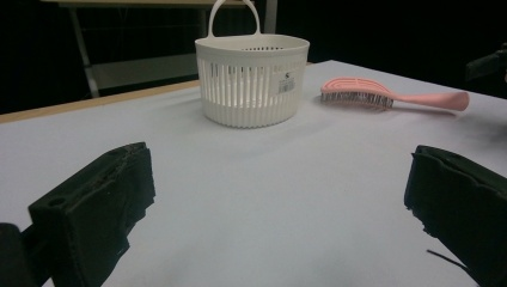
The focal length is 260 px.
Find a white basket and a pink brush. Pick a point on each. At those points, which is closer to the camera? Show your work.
White basket: pixel (251, 81), depth ≈ 31.2 cm
Pink brush: pixel (382, 95), depth ≈ 41.3 cm
Compare the depths: 31.2 < 41.3
Closer to the camera: white basket
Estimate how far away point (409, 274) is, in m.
0.171
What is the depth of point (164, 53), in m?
1.873
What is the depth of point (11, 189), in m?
0.227
